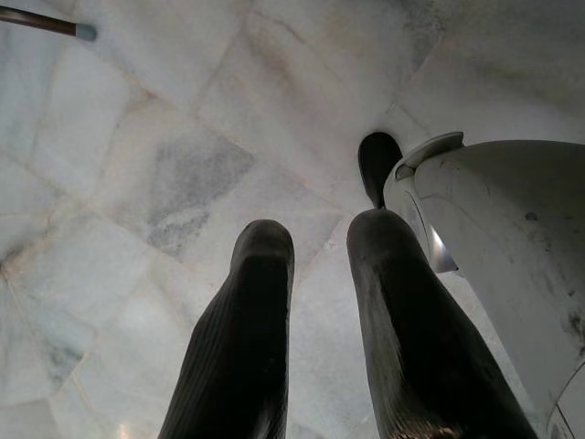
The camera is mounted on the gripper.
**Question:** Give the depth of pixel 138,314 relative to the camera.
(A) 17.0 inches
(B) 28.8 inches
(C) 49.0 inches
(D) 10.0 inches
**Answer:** B

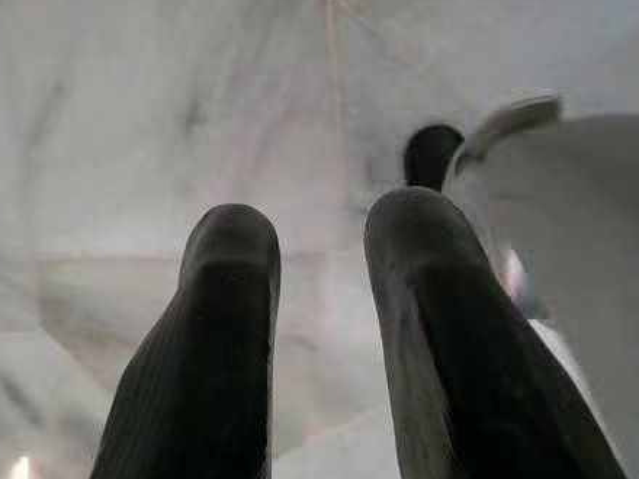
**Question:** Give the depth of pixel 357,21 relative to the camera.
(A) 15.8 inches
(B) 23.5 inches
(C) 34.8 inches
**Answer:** B

